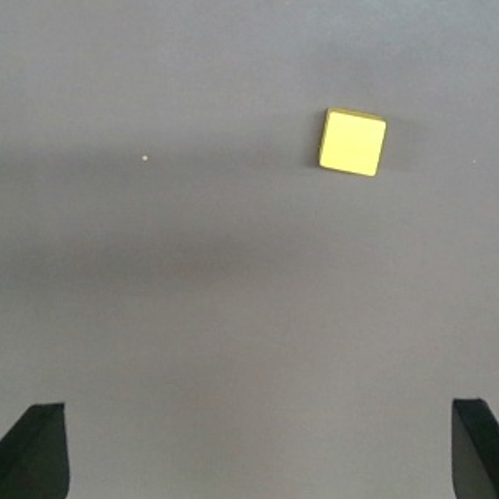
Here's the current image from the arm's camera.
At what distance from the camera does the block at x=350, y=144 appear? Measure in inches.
22.4
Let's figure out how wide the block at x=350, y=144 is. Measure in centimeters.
5.4
